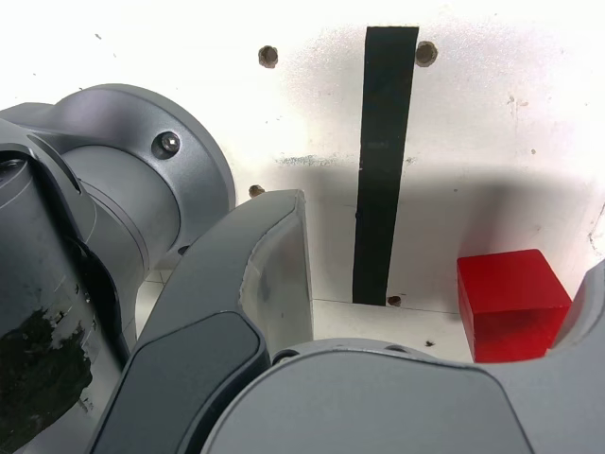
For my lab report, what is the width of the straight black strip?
That'd be about 2.0 cm.

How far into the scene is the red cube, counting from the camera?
Estimated at 16.4 cm.

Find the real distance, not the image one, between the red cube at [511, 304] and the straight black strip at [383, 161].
~8.6 cm

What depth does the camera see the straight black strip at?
Looks like 17.3 cm.

